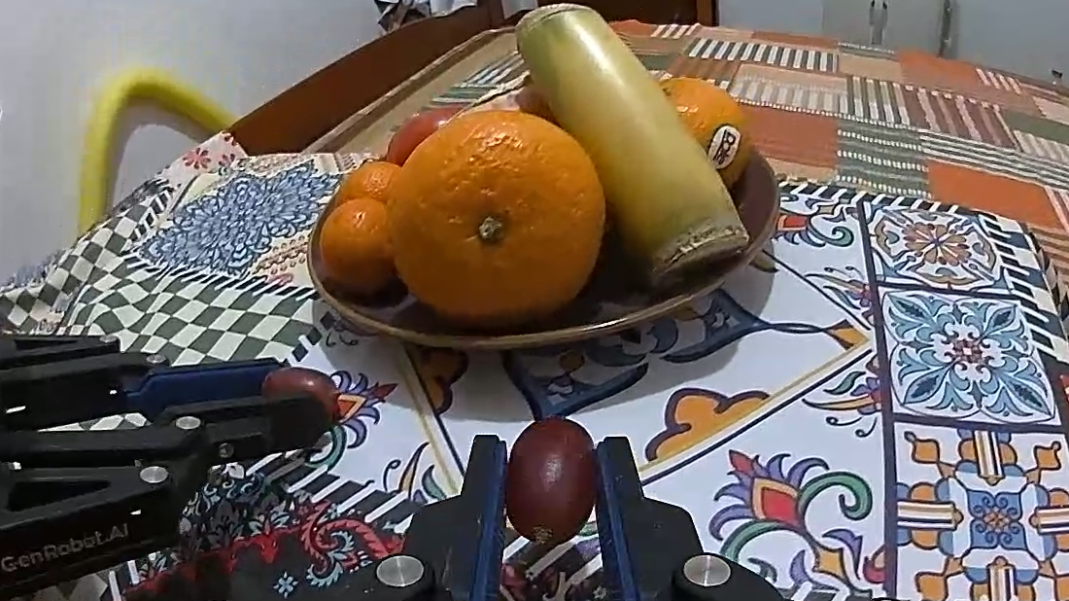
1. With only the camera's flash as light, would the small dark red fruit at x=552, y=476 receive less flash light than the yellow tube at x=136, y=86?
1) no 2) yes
1
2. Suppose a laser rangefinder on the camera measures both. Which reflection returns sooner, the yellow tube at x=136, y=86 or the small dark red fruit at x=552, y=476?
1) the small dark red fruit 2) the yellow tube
1
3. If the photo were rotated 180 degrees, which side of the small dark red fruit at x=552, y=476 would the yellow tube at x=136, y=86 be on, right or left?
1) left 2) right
2
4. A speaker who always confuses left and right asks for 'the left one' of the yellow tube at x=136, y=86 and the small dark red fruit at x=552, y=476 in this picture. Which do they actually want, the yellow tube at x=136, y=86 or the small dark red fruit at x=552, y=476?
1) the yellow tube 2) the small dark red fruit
2
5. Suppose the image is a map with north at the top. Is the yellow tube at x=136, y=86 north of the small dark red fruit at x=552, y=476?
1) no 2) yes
2
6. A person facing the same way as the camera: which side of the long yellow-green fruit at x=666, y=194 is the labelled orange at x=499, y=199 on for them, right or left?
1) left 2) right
1
